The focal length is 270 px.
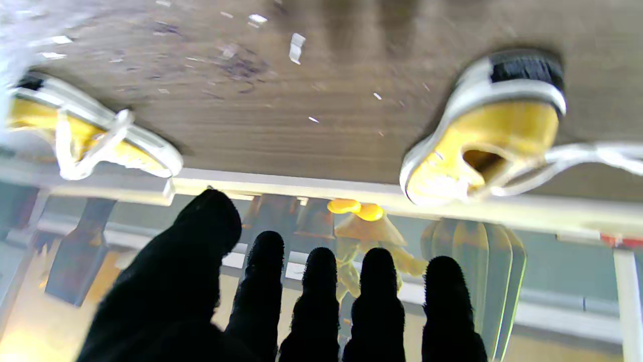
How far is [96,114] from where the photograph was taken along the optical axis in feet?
1.045

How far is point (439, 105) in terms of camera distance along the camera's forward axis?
0.731 ft

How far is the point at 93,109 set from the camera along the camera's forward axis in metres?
0.314

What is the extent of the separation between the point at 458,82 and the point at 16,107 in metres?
0.423

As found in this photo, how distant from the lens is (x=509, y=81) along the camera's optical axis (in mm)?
158

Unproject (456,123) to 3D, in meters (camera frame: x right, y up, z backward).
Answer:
(0.097, 0.047, -0.182)

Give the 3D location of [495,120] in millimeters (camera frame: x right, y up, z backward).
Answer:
(111, 45, -164)

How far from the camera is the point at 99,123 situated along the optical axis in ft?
1.063

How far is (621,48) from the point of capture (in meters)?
0.143

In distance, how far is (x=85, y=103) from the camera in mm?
307

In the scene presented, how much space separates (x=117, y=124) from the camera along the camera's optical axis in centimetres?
32.5

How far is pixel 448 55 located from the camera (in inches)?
6.76

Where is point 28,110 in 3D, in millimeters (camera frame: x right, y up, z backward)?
(-299, 90, -285)
